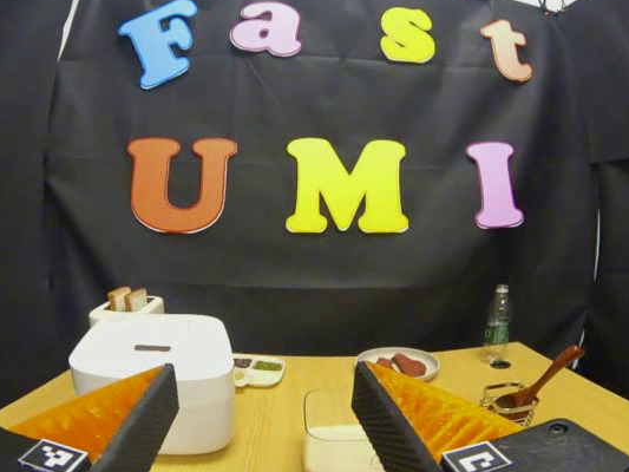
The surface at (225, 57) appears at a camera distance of 937 mm.
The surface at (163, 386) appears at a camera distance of 125 mm.
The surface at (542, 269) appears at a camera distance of 941 mm.
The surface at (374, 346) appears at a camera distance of 980 mm.
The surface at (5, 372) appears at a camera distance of 647 mm.
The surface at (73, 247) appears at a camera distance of 880 mm.
